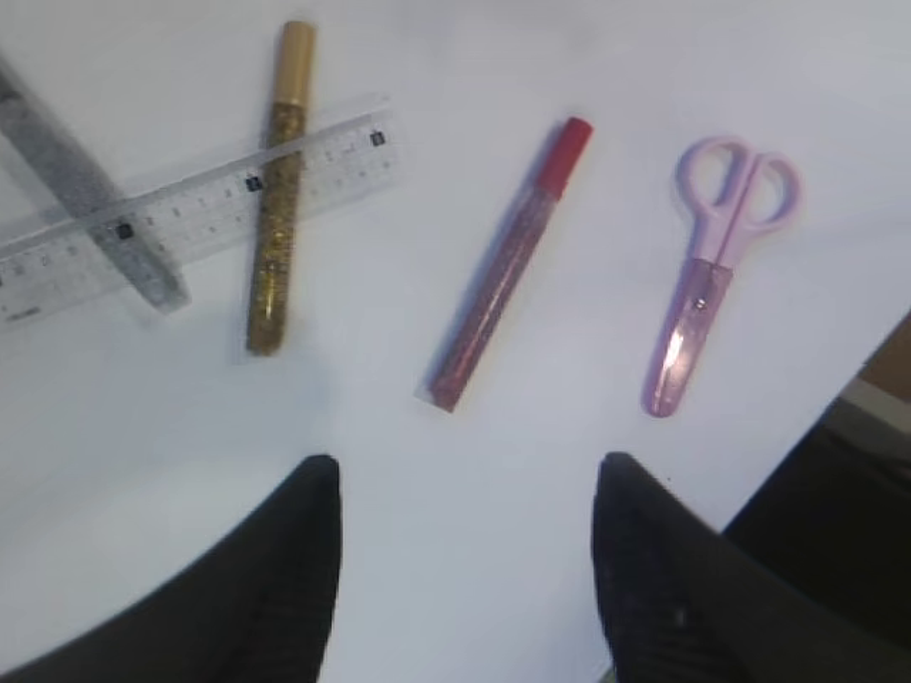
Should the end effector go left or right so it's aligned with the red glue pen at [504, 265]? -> right
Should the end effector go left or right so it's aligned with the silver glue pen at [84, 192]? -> left
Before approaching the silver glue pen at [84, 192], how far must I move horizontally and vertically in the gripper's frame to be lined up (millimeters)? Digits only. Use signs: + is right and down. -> -144, -21
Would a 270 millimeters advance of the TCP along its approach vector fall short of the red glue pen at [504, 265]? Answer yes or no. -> no
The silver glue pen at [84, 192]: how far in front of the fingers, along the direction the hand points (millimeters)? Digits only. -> 165
